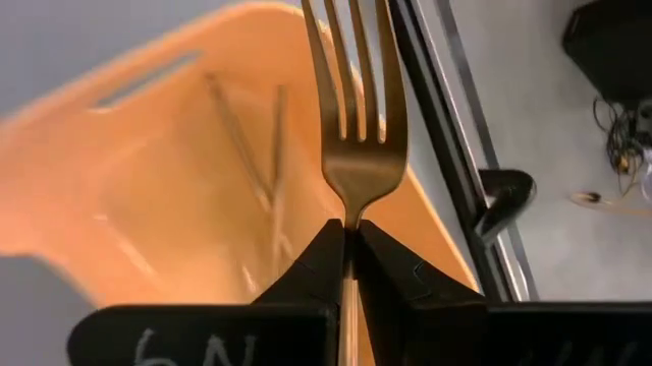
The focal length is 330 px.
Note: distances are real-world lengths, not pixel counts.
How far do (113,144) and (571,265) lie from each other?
7.809 ft

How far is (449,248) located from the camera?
0.18m

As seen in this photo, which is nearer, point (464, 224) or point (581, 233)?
point (464, 224)

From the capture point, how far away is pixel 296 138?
20.6cm

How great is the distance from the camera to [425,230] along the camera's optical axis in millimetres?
179

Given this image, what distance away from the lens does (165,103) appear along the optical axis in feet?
0.59

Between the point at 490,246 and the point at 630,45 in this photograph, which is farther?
the point at 630,45

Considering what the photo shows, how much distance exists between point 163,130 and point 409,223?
0.479 ft

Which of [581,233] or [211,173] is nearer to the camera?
[211,173]

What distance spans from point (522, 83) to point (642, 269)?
174.8 centimetres

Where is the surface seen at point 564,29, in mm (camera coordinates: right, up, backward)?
(1360, 845, -1842)

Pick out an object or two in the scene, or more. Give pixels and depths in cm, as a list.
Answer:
- gold fork (351, 111): 9.6 cm

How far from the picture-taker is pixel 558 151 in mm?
1832

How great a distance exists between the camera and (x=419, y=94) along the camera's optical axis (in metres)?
0.26

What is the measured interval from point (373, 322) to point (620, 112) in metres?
2.85

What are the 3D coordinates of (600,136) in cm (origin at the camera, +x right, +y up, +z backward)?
(171.9, 26.5, -202.7)

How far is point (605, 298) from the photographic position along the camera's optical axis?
6.818 ft

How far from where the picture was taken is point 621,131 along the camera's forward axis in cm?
212.7
